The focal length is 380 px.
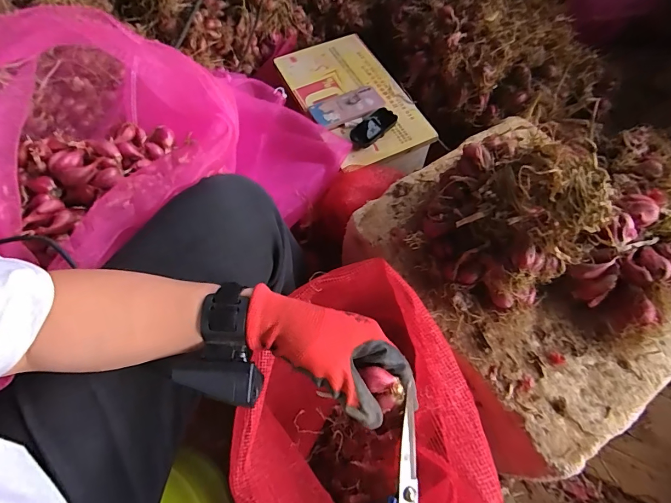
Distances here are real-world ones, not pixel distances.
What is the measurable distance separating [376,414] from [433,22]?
97.0cm

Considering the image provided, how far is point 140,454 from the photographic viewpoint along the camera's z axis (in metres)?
0.362

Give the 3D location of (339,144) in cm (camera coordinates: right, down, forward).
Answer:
(0.8, -22.9, 80.7)

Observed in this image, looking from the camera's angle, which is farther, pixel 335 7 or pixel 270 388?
pixel 335 7

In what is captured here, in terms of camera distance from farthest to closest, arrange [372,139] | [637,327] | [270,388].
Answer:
[372,139], [270,388], [637,327]

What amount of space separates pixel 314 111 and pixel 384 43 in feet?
1.290

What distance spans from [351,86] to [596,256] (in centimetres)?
66.5

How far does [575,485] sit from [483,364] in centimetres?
45.1

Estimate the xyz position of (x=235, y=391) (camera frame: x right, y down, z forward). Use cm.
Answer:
(-7.9, 11.0, 29.8)

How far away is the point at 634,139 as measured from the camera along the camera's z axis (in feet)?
2.659

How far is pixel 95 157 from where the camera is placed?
0.509m

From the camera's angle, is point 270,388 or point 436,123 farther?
point 436,123

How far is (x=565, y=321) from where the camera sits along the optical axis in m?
0.525

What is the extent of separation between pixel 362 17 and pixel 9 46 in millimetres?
1013

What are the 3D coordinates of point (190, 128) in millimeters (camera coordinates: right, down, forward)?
(-212, -180, 554)

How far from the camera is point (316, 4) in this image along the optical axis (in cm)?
108.8

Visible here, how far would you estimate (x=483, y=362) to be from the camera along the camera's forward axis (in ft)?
1.643

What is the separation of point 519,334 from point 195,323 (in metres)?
0.422

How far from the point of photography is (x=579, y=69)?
3.236 ft

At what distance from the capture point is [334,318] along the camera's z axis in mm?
321

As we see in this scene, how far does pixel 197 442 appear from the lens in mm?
738

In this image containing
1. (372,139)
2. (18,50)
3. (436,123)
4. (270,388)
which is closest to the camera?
(18,50)

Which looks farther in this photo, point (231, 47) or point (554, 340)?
point (231, 47)
